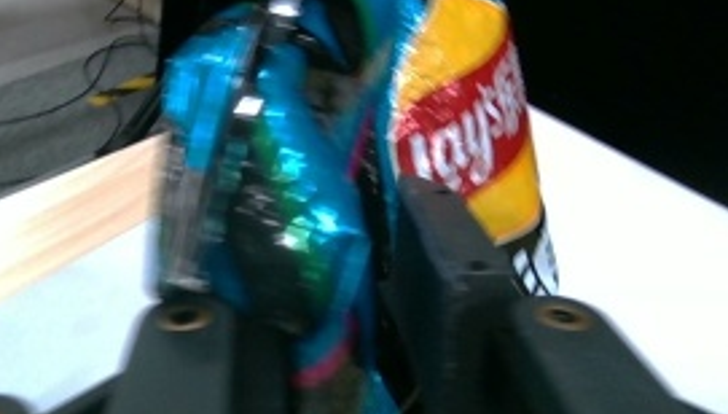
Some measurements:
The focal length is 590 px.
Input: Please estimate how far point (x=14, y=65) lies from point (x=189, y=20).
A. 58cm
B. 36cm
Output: A.
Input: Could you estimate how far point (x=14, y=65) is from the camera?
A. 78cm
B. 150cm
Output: B.
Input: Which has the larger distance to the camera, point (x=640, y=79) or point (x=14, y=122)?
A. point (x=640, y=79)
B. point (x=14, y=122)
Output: B.
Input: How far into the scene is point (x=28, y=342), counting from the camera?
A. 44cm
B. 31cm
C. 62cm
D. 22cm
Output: D.
